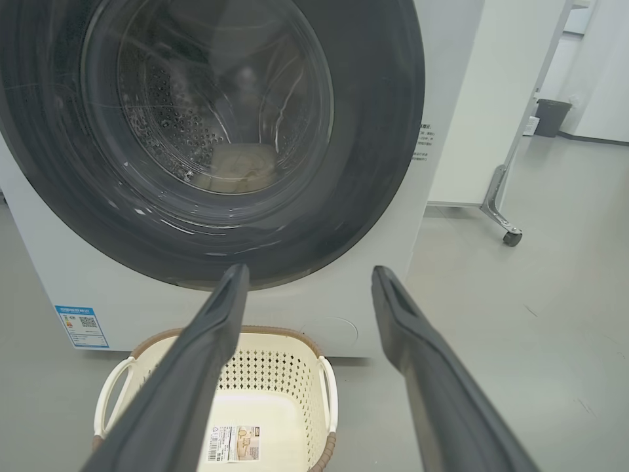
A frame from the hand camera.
Q: If you measured from the camera, would the spot at pixel (619, 107) or the clothes near (237, 173) be closer?
A: clothes near (237, 173)
Q: If you measured from the camera, would the spot at pixel (24, 282) or the spot at pixel (340, 252) be closer?
A: spot at pixel (340, 252)
Q: If you measured from the camera, would the spot at pixel (567, 115) or the spot at pixel (76, 36) be closer?
A: spot at pixel (76, 36)
Q: If you measured from the camera, would the spot at pixel (593, 221) or the spot at pixel (142, 35) be closer?
A: spot at pixel (142, 35)
Q: Give me the direct distance from the spot at pixel (619, 107) to the clothes near (237, 173). [inches]
A: 158.5
Q: In the actual world, the spot at pixel (567, 115) is how far from the spot at pixel (24, 282)? [inches]
A: 164.3
